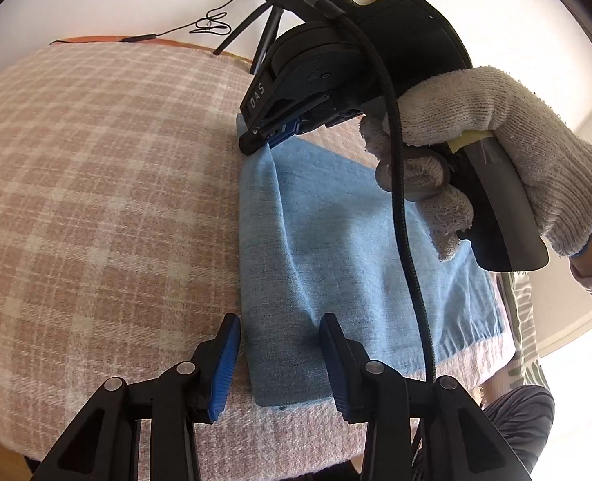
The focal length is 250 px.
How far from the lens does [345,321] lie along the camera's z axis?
0.482 feet

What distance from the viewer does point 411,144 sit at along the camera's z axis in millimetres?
93

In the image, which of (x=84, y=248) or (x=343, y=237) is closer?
(x=84, y=248)

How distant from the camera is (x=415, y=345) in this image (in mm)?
174

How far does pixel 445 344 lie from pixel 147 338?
0.834 feet

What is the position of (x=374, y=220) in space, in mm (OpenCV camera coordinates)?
(75, -19, 235)

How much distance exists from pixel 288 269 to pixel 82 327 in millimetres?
116

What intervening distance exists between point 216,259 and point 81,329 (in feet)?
0.299

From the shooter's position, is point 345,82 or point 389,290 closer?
point 345,82

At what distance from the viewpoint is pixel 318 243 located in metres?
0.180

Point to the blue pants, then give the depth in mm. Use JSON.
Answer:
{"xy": [351, 245], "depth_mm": 191}

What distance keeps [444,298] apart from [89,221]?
1.062 feet

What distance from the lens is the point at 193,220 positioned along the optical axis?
15.3 centimetres

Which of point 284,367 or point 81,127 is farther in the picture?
point 81,127

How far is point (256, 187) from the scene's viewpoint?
17.2 centimetres

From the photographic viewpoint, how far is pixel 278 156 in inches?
8.90

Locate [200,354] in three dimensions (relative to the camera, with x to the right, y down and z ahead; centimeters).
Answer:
(-3.4, 4.1, 8.0)

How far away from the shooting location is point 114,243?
117 mm
